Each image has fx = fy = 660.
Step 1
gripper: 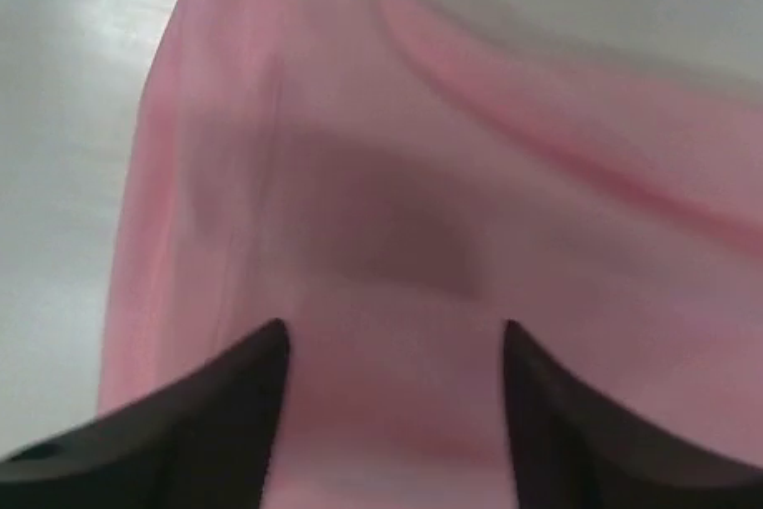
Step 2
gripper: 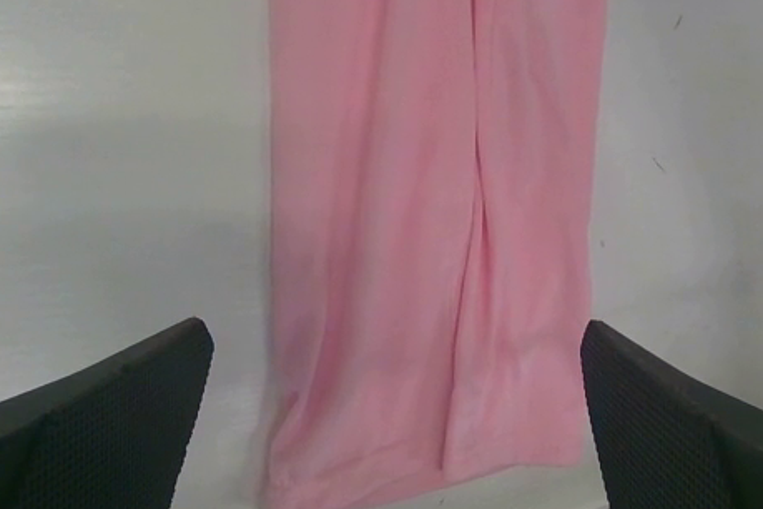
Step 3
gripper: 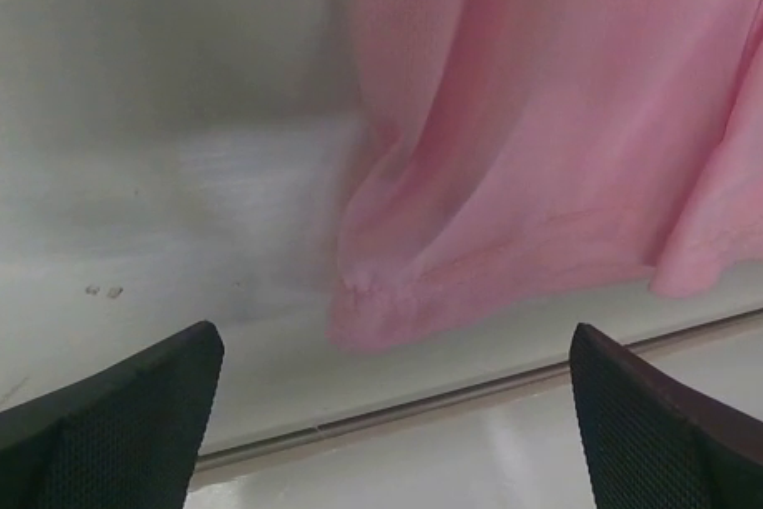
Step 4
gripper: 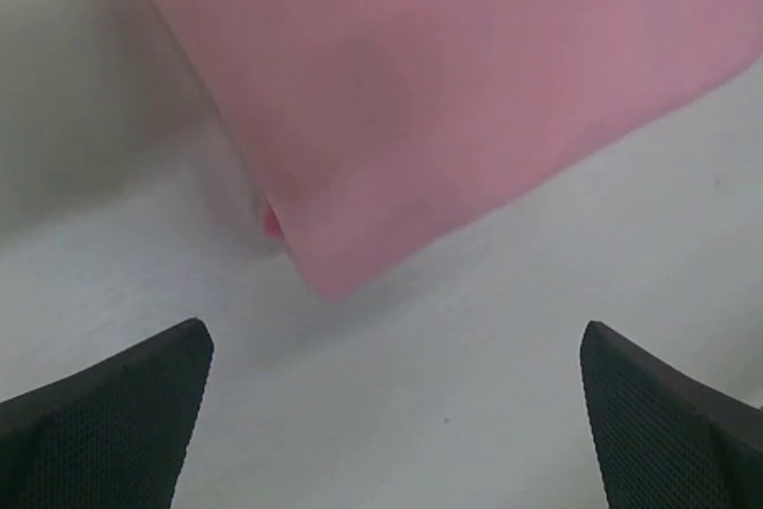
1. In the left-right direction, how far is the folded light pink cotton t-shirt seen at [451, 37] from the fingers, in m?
right: 0.016
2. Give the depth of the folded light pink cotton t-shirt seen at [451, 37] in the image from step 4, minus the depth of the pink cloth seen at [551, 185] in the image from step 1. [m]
0.048
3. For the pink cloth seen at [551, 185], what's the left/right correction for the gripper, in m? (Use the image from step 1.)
right: 0.039
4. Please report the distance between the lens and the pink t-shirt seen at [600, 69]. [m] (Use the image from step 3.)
0.164
